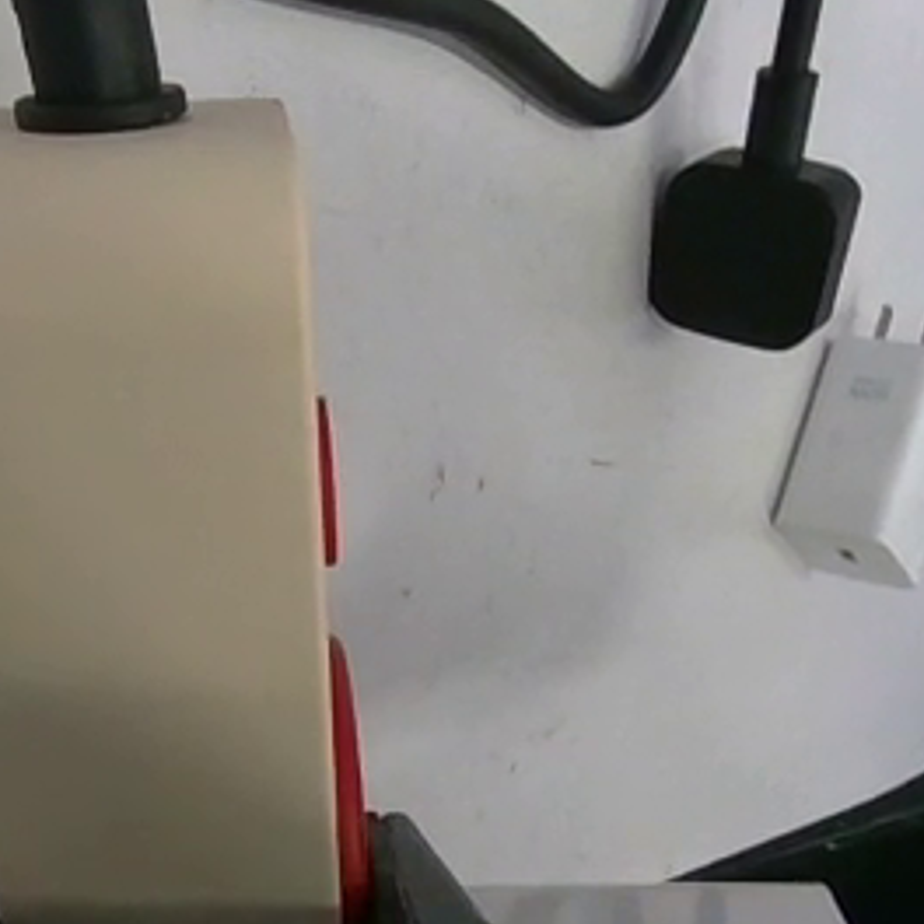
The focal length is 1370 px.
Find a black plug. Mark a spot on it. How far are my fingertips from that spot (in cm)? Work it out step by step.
Where the fingertips would meet: at (210, 835), depth ≈ 14.8 cm
Black plug: at (757, 222), depth ≈ 26.4 cm
Forward = object depth - fingertip depth = 26.4 - 14.8 = 11.6 cm
Right of the fingertips ≈ 10.0 cm
Down from the fingertips ≈ -10.0 cm
Total distance = sqrt(forward^2 + right^2 + down^2) = sqrt(11.6^2 + 10.0^2 + (-10.0)^2) = 18.3 cm
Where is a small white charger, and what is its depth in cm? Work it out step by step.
Location: (887, 414)
Edges: (838, 571), (912, 342)
Size in the image = sqrt((912 - 838)^2 + (571 - 342)^2) = 241 px
Real size ≈ 6.5 cm
Depth = focal length * real size / size in the image = 1370 * 6.5 / 241 = 37.0 cm
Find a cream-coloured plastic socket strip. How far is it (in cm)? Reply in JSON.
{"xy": [96, 292], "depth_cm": 8.8}
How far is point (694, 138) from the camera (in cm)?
28.2
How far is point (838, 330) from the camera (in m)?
0.38
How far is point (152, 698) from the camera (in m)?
0.10
